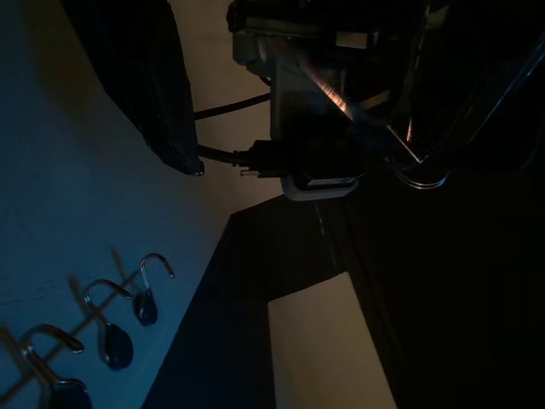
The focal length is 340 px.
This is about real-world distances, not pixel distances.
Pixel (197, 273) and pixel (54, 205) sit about 8 in from each other.
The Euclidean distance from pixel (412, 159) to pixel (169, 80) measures 3 in.
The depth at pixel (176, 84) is 3 in.
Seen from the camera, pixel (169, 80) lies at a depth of 3 in.
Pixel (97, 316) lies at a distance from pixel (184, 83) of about 5 in.
